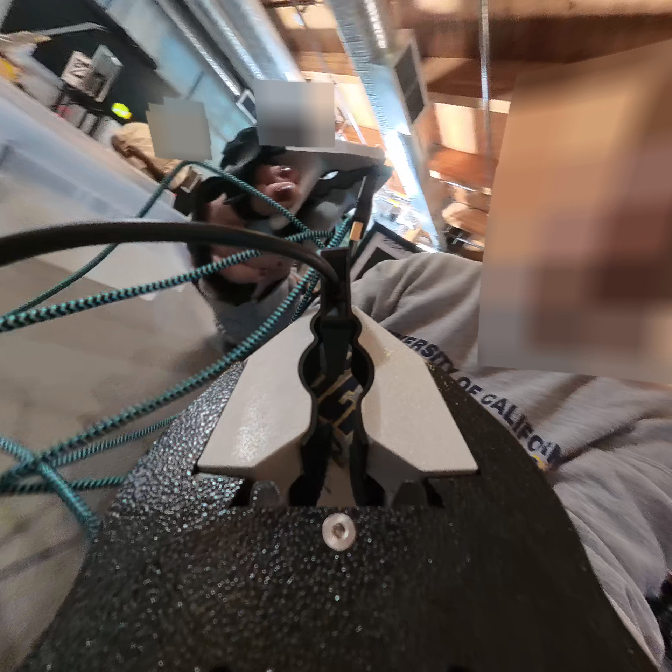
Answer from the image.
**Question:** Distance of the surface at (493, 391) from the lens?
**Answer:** 0.33 meters

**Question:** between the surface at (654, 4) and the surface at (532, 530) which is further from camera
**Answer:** the surface at (654, 4)

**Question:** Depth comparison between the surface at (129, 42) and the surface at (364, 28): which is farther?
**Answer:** the surface at (129, 42)

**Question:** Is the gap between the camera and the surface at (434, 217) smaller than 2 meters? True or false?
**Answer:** false

